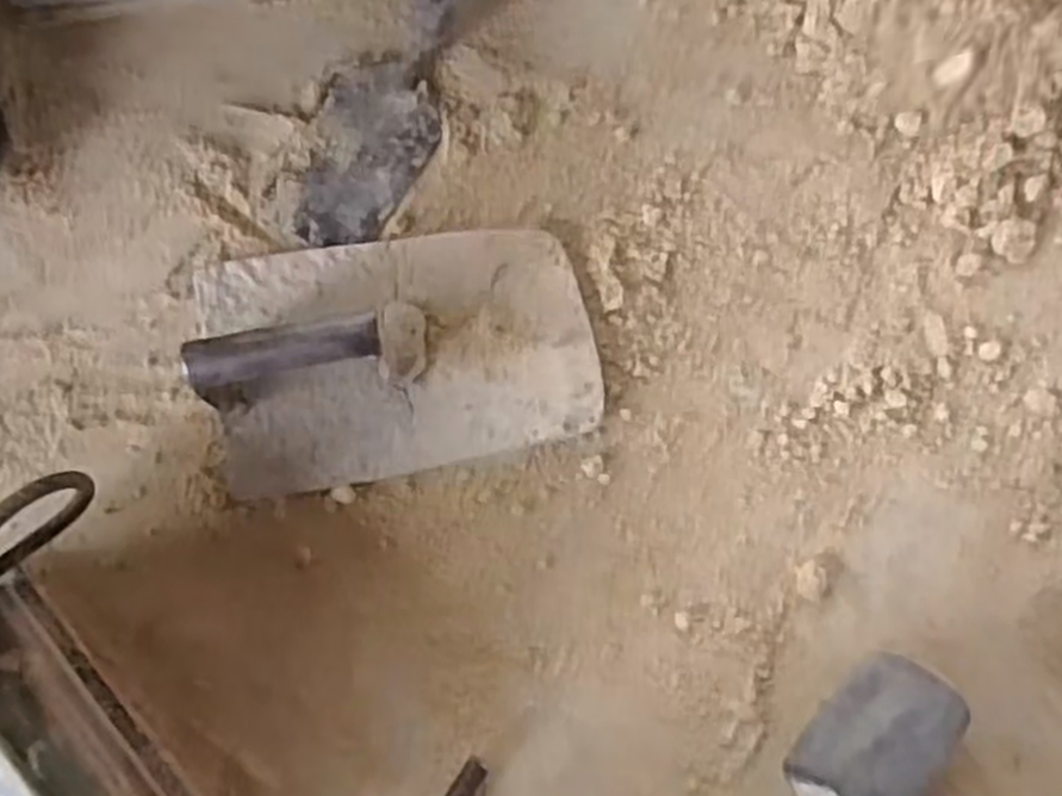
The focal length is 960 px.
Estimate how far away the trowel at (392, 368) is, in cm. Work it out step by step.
Edge pixels: (193, 389), (591, 323)
Actual size ~ 23.0 cm
Size in pixels = sqrt((591 - 193)**2 + (389 - 323)**2) = 403 px
Distance = focal length * actual size / size in pixels = 960 * 23.0 / 403 = 54.8 cm
